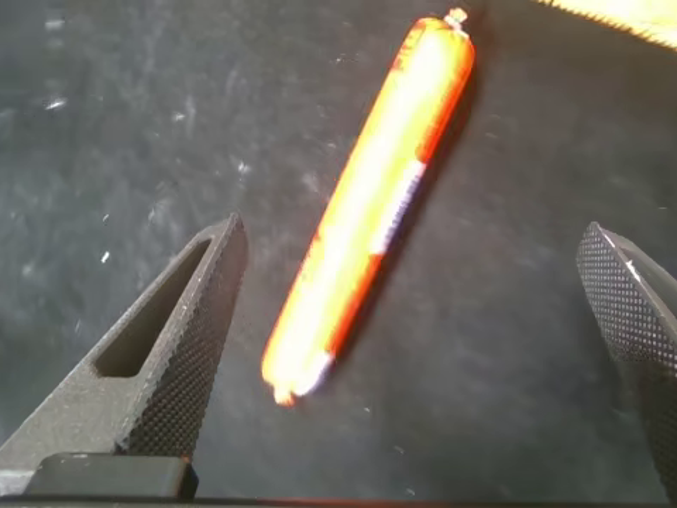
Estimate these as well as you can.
Quick one: depth of the sausage located at (367, 212)? -> ~179 mm
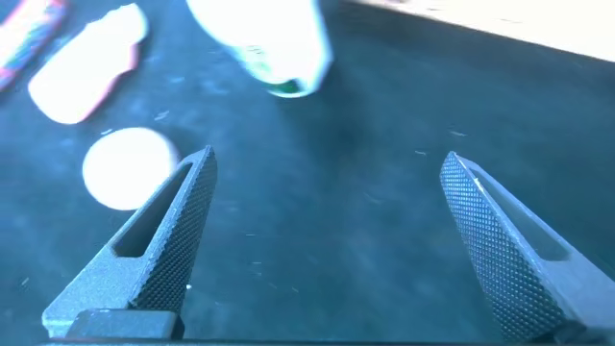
Quick one: depth of point (463, 23)? -> ~226 mm
